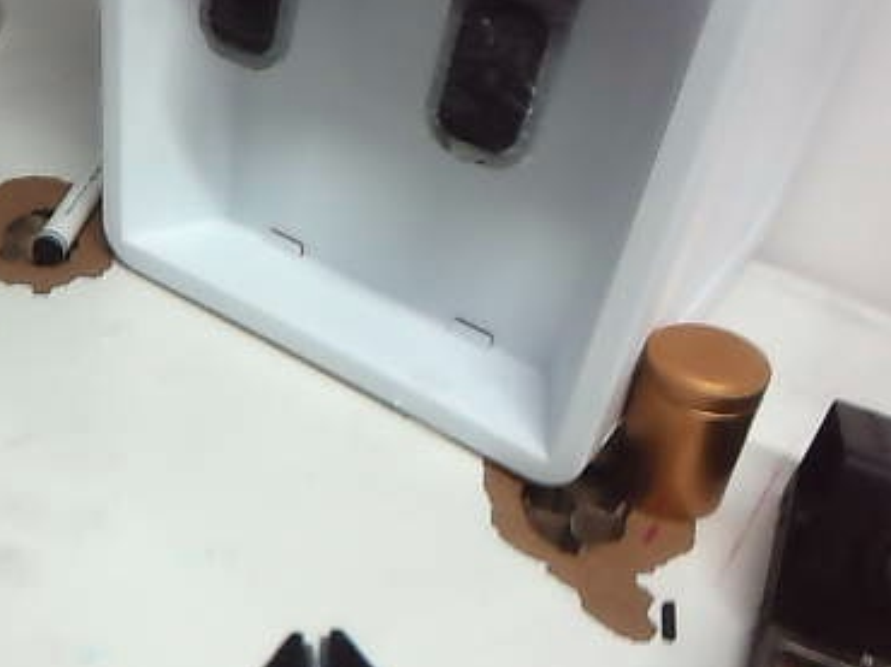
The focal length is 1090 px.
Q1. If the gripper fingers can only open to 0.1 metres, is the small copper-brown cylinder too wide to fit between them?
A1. No.

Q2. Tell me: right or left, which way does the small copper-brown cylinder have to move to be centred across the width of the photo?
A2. left

